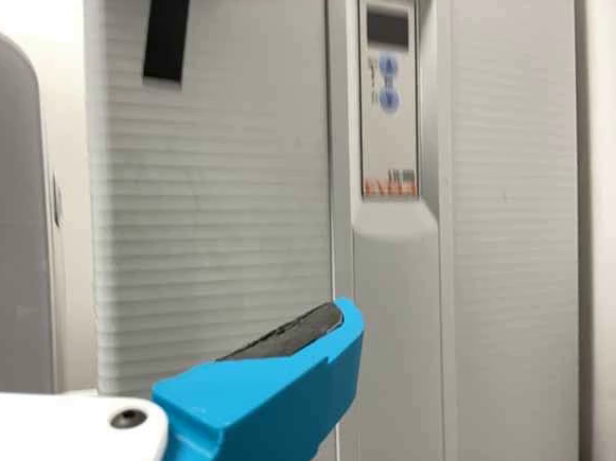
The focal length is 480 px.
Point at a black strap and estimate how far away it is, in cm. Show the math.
Position in the image: (165, 43)
Edge pixels: (147, 38), (184, 42)
Size in the image = sqrt((184 - 147)**2 + (42 - 38)**2) = 37 px
Physical size ~ 1.8 cm
Depth = focal length * physical size / size in the image = 480 * 1.8 / 37 = 23.4 cm
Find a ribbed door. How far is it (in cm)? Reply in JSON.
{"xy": [214, 212], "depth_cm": 23.7}
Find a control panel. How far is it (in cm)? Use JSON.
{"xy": [390, 106], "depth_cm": 27.4}
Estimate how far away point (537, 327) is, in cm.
32.2
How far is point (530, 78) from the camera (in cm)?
31.4
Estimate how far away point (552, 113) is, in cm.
32.3
